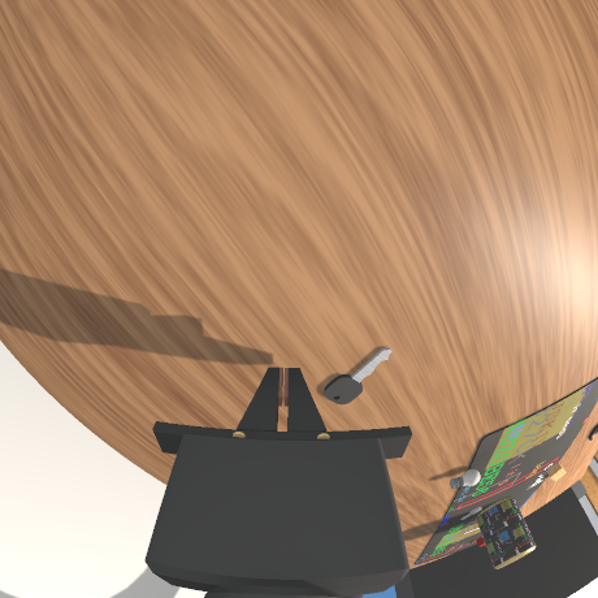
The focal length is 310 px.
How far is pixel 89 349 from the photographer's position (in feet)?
0.54

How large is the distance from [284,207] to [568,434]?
1.545 ft

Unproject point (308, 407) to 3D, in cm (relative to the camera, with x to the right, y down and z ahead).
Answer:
(0.5, 5.0, 13.4)

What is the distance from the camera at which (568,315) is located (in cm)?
17.9

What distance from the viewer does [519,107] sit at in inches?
4.39

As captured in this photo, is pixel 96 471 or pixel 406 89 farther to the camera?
pixel 96 471

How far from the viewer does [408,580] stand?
1111mm

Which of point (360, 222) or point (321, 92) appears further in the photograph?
point (360, 222)

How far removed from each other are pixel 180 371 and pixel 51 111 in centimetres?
16.8

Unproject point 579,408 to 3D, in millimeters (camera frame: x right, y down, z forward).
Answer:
(347, 140, 250)

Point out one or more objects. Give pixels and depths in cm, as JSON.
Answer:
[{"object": "key", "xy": [352, 382], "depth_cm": 18.2}, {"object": "block", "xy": [555, 471], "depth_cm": 31.5}, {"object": "can", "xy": [505, 532], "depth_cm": 29.7}, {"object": "bulb", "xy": [466, 479], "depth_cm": 25.2}]

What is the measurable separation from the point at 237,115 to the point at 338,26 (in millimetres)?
62

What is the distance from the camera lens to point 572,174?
128 mm

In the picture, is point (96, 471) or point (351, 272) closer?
point (351, 272)

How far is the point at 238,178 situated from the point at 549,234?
188 millimetres

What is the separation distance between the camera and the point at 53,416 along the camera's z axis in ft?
1.12

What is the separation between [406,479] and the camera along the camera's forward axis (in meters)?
0.26

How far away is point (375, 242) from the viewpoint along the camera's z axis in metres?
0.14
